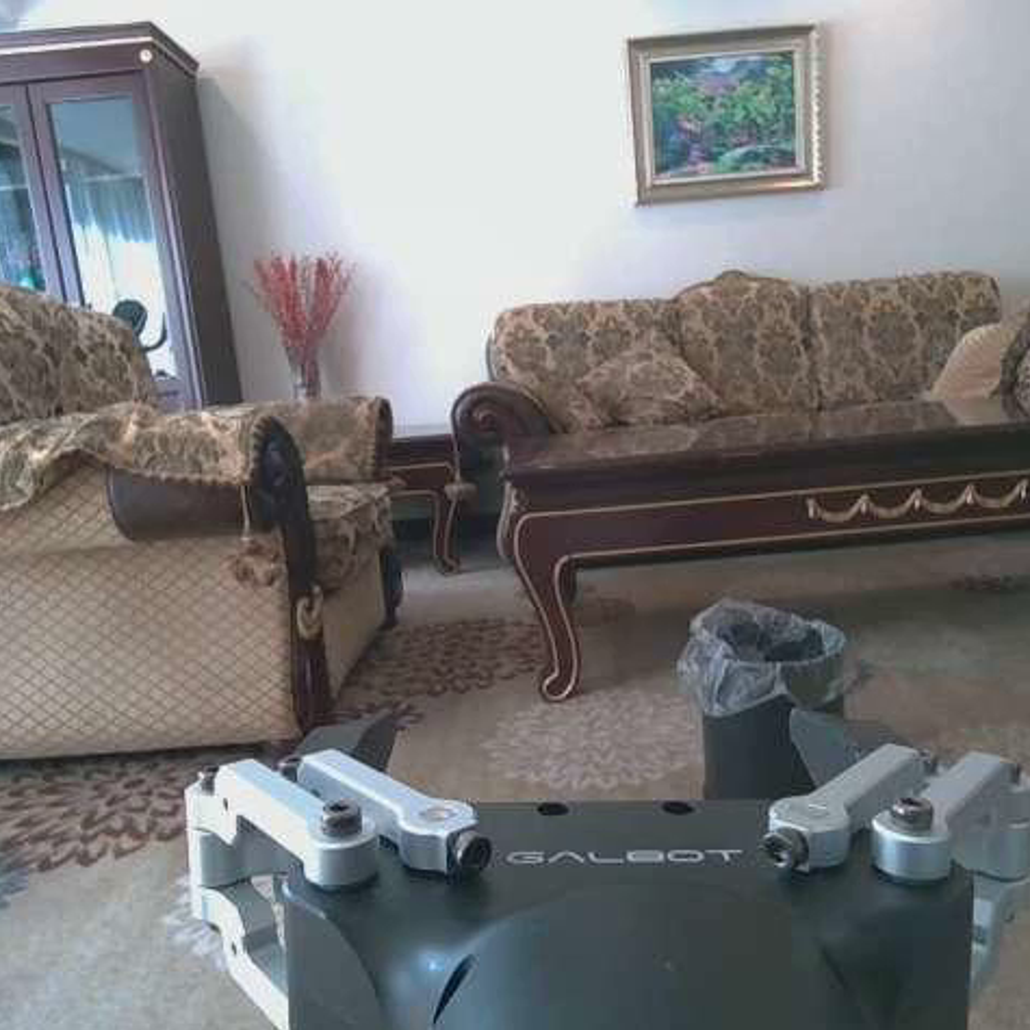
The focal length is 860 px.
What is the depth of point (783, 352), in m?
3.450
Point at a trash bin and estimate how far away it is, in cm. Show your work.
Position in the image: (757, 677)
Endpoints: (694, 698), (842, 698)
Apparent size = 842 − 694 = 148 px
Actual size ≈ 20.7 cm
Distance = focal length × actual size / apparent size = 860 × 20.7 / 148 = 120.3 cm
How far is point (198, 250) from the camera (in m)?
3.437
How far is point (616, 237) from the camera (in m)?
3.681
